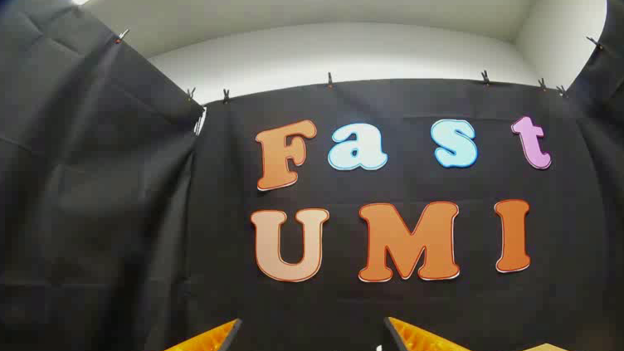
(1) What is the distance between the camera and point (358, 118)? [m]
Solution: 1.126
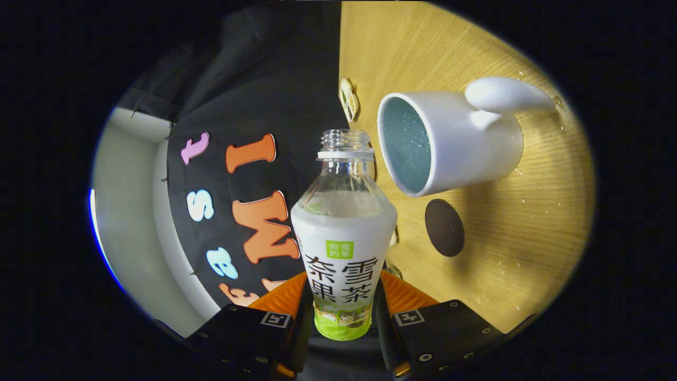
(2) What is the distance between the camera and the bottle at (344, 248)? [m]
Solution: 0.078
